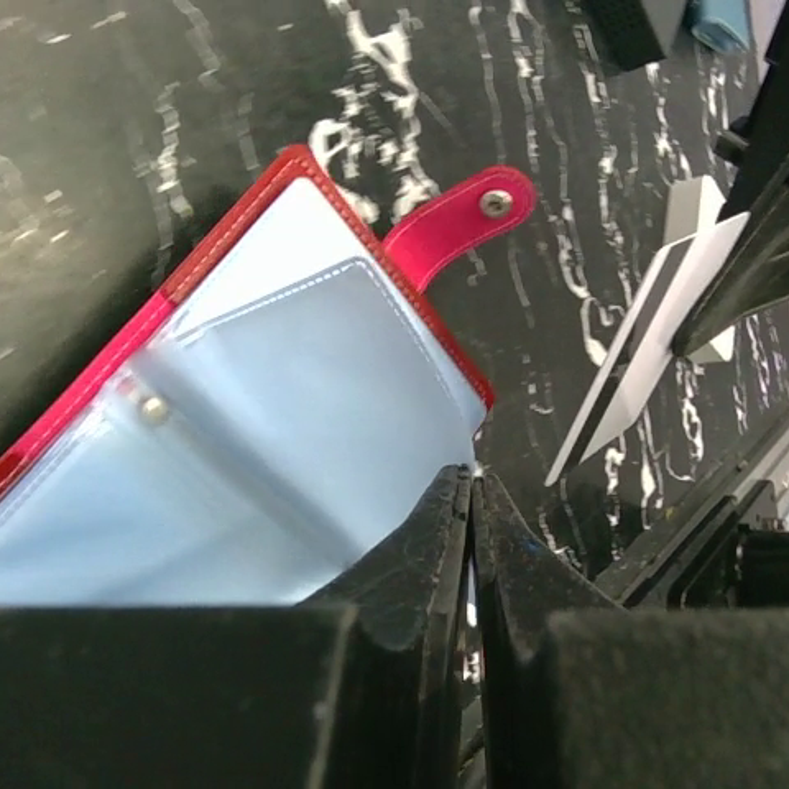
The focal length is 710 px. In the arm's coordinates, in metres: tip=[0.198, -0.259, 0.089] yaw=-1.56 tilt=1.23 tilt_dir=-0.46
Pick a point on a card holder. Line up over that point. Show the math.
Card holder: pixel (258, 444)
Spot straight below the gripper: (307, 484)
Error right in the picture: about -0.014 m
Error up in the picture: about 0.010 m
Picture right, in the arm's axes = (cos(yaw), sin(yaw)) = (cos(-1.56), sin(-1.56)) = (0.011, -1.000)
Picture up, in the arm's axes = (-sin(yaw), cos(yaw)) = (1.000, 0.011)
Move = error right * picture right + error up * picture up = -0.014 * (0.011, -1.000) + 0.010 * (1.000, 0.011) = (0.010, 0.014) m
New position = tip + move = (0.198, -0.259) + (0.010, 0.014) = (0.208, -0.245) m
Distance to move = sqrt(0.010^2 + 0.014^2) = 0.017 m
Lined up already (within 0.02 m)? 0.017 < 0.02, so yes
